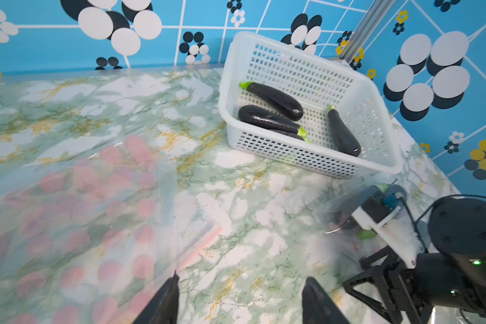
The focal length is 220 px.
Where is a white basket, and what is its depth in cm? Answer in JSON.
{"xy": [323, 83], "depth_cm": 54.7}
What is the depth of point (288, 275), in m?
0.355
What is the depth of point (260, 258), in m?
0.356
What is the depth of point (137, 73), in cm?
48.6
